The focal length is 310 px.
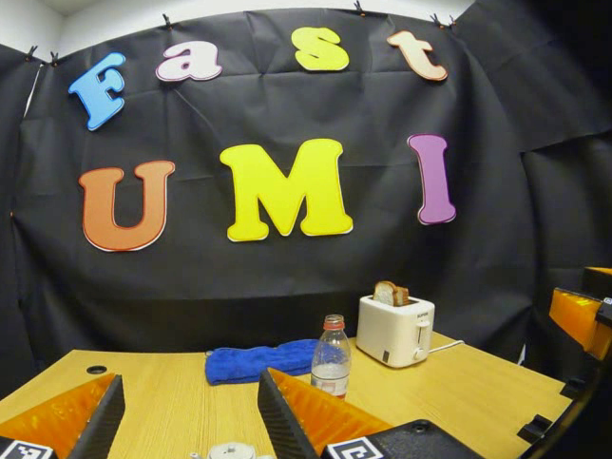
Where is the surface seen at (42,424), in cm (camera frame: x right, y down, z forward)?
(-8.1, 7.7, 5.2)

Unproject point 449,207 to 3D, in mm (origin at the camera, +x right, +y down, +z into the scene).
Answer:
(449, -80, 855)

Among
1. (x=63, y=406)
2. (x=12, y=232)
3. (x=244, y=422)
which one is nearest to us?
(x=63, y=406)

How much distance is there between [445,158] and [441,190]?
118mm

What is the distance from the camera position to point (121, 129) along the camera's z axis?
2.559 ft

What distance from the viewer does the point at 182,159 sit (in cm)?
79.0

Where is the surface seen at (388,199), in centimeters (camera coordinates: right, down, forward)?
(23.6, -9.6, 83.5)

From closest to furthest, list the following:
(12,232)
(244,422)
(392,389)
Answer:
(244,422) < (392,389) < (12,232)

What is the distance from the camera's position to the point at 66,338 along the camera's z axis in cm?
63.7

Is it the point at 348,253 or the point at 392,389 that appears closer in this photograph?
the point at 392,389

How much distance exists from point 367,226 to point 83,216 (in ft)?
2.657

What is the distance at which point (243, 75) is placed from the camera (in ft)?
2.781

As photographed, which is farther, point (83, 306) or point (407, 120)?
point (407, 120)

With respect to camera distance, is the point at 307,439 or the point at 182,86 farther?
the point at 182,86

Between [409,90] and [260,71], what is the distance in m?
0.494

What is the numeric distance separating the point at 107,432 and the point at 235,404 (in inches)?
18.75

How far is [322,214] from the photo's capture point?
808 millimetres

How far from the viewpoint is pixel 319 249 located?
80.0cm

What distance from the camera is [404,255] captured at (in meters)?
0.841

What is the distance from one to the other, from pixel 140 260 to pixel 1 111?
2.708ft

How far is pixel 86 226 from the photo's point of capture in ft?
2.287

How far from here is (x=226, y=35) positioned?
88.0 cm

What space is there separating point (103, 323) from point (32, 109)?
94.3 cm
